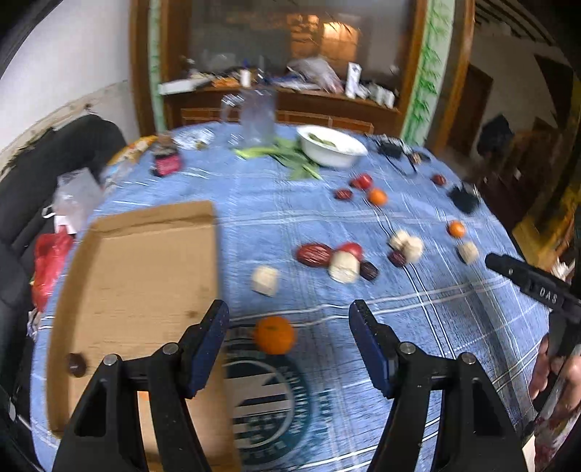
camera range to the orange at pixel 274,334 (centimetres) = 18
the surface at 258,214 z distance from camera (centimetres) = 32
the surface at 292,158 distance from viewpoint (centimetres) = 43
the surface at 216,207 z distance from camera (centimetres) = 32
